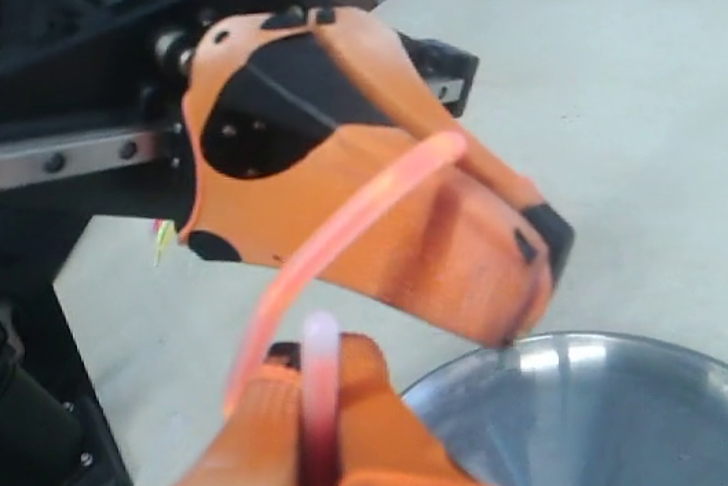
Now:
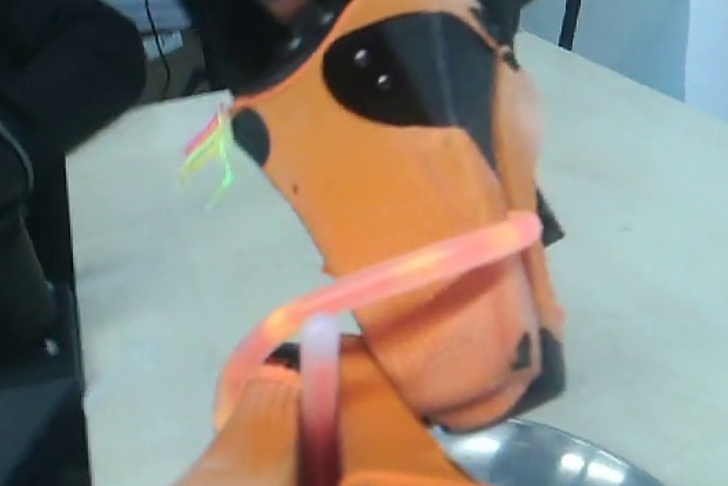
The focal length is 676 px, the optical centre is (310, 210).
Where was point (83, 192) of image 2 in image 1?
[77, 304]
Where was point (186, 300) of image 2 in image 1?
[197, 363]
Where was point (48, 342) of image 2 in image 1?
[83, 456]
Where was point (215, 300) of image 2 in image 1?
[222, 351]
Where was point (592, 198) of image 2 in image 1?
[525, 104]
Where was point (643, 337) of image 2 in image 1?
[609, 212]
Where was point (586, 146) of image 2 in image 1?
[506, 57]
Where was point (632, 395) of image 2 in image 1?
[615, 270]
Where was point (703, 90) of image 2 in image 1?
out of view
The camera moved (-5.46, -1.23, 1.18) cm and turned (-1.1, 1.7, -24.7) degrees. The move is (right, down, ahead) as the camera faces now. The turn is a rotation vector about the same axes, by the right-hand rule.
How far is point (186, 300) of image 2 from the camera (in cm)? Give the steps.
In image 1: (197, 363)
Lens distortion: small
Without the rotation = (197, 363) rotated by (1.1, -1.7, 24.7) degrees = (126, 285)
Parallax in x = 126 - 186 = -60 px
Pixels from centre = 126 - 310 = -184 px
Depth = (focal length × move right - pixels from centre × move ahead) / parallax = (676 × (-5.46) - (-184) × 1.18) / (-60) = (-3690.96 - (-217.12)) / (-60) = -3473.84 / (-60) = 57.9 cm
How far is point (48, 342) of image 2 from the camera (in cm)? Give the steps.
In image 1: (83, 456)
Lens distortion: small
Without the rotation = (83, 456) rotated by (1.1, -1.7, 24.7) degrees = (-18, 323)
Parallax in x = -18 - 48 = -66 px
Pixels from centre = -18 - 310 = -328 px
Depth = (focal length × move right - pixels from centre × move ahead) / parallax = (676 × (-5.46) - (-328) × 1.18) / (-66) = (-3690.96 - (-387.04)) / (-66) = -3303.92 / (-66) = 50.1 cm
